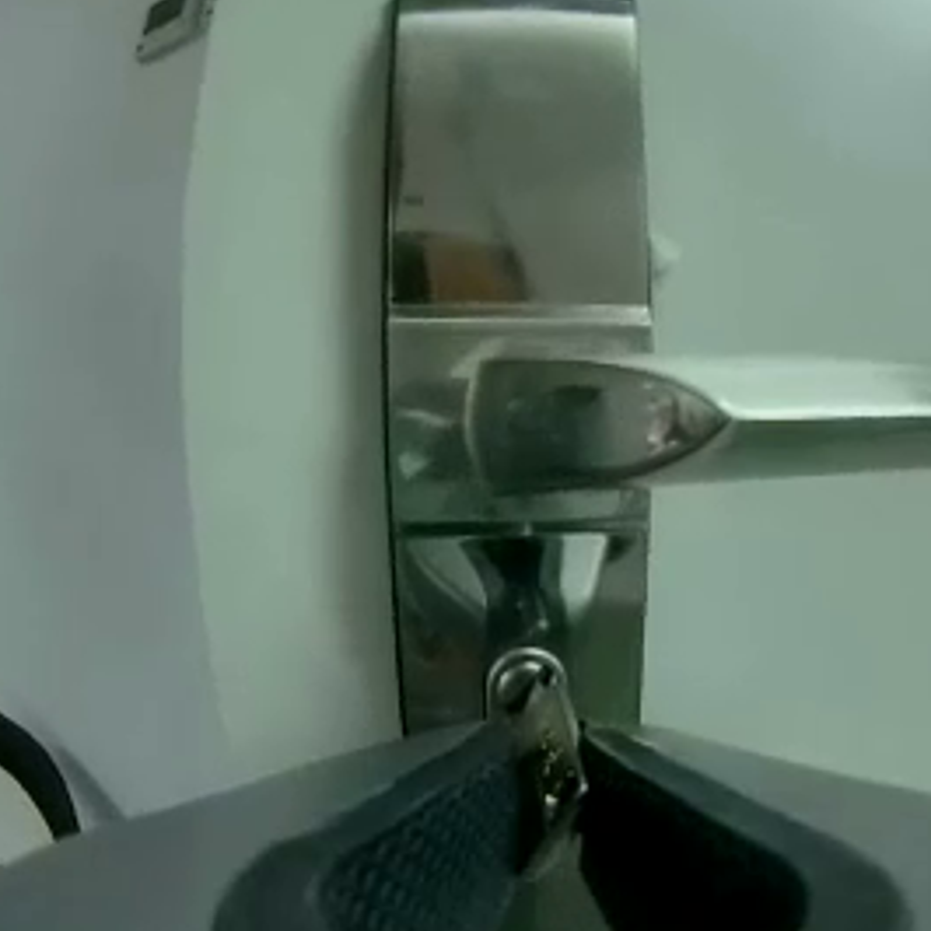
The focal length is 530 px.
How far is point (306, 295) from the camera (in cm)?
12.6
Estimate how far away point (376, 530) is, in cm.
13.3
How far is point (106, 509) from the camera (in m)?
0.142
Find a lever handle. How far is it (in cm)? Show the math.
Pixel: (554, 421)
Opposite edges: (787, 358), (787, 474)
Span in pixels = 474 - 358 = 116 px
Physical span: about 1.7 cm
Depth = focal length * physical span / span in pixels = 530 * 1.7 / 116 = 7.8 cm
